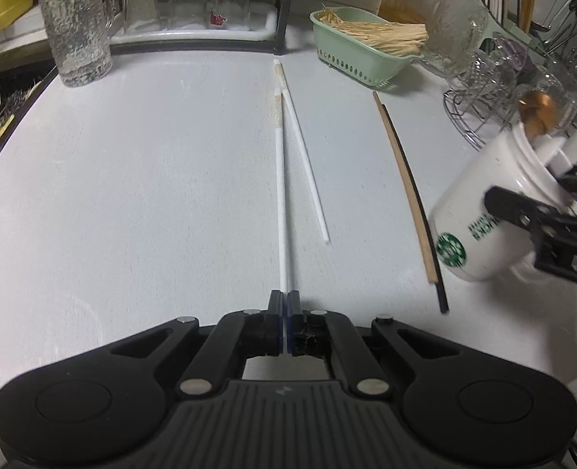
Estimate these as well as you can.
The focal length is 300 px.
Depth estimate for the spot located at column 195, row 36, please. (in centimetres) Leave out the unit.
31.7

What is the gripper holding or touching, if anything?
A thin white stick

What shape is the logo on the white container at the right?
Round

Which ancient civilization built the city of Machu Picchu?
Machu Picchu was built by the Inca civilization.

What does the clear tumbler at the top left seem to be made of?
Glass or clear plastic

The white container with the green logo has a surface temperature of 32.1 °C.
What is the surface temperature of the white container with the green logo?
32.1 °C

